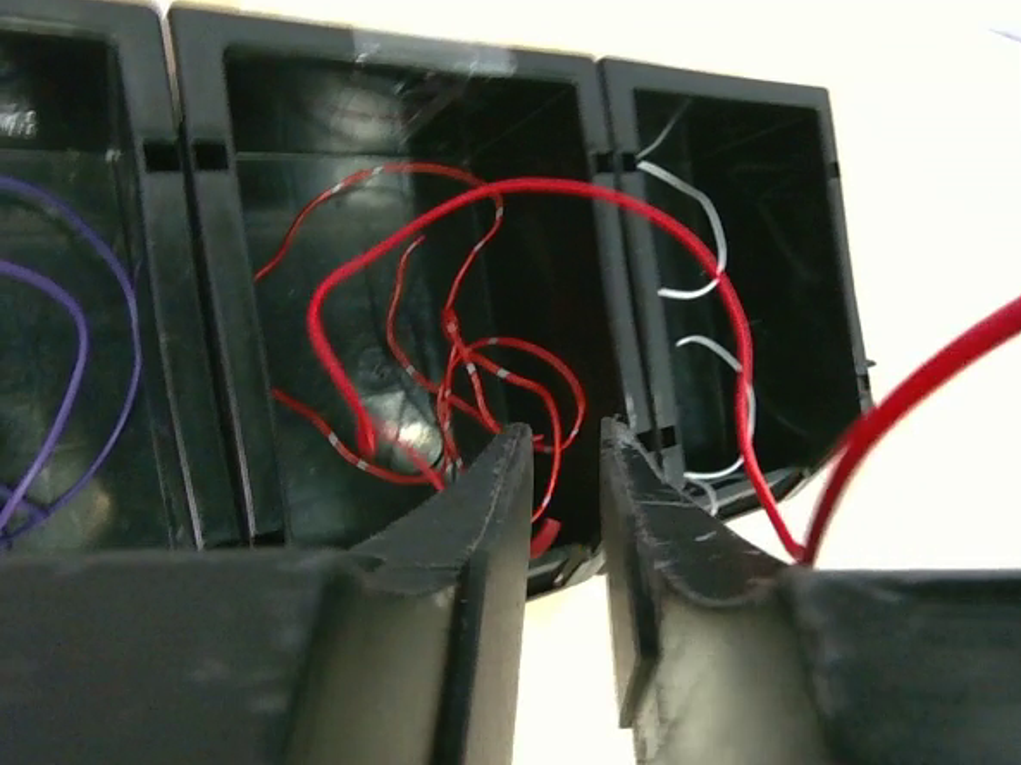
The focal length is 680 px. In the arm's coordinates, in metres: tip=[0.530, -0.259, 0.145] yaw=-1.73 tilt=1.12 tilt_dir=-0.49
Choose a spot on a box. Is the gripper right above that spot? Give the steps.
Box: pixel (615, 231)
Spot straight below the gripper: (391, 444)
Offset right in the image ≈ 0.043 m
Offset up in the image ≈ 0.066 m
Image right, in the arm's axes = (cos(yaw), sin(yaw)) = (cos(-1.73), sin(-1.73)) = (-0.159, -0.987)
Image up, in the arm's axes = (-sin(yaw), cos(yaw)) = (0.987, -0.159)
Move = offset right × image right + offset up × image up = 0.043 × (-0.159, -0.987) + 0.066 × (0.987, -0.159) = (0.058, -0.053) m
New position = tip + move = (0.530, -0.259) + (0.058, -0.053) = (0.588, -0.312) m
Length of the move = √(0.058² + (-0.053)²) = 0.079 m
Lined up (within 0.02 m)? 0.079 ≥ 0.02, so no
